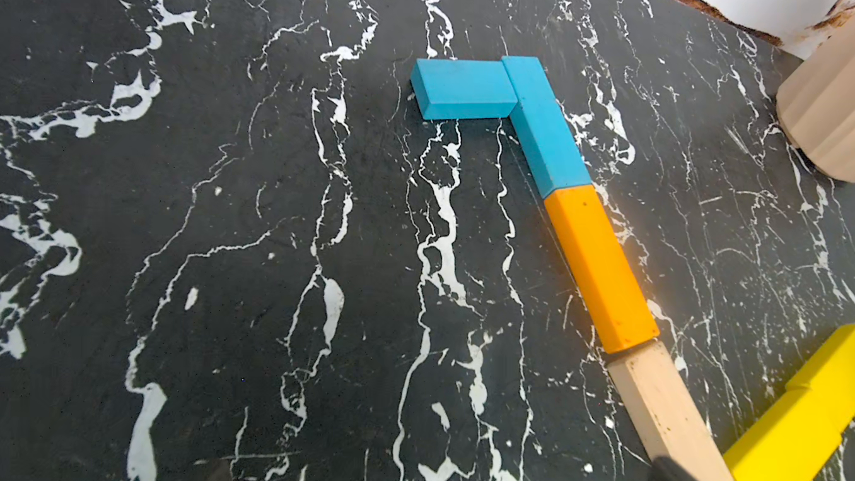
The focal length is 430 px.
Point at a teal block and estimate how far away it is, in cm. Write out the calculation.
Position in the image: (460, 88)
Edge pixels: (413, 89), (512, 89)
Size in the image = 512 - 413 = 99 px
True size: about 6.0 cm
Distance from the camera = focal length * true size / size in the image = 430 * 6.0 / 99 = 26.1 cm
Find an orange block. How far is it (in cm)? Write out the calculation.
Position in the image: (611, 293)
Edge pixels: (574, 277), (624, 255)
Size in the image = sqrt((624 - 574)^2 + (277 - 255)^2) = 55 px
True size: about 3.0 cm
Distance from the camera = focal length * true size / size in the image = 430 * 3.0 / 55 = 23.5 cm
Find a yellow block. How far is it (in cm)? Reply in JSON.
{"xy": [775, 459], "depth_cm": 21.3}
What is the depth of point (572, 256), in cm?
23.2
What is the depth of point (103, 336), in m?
0.152
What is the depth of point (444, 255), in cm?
21.3
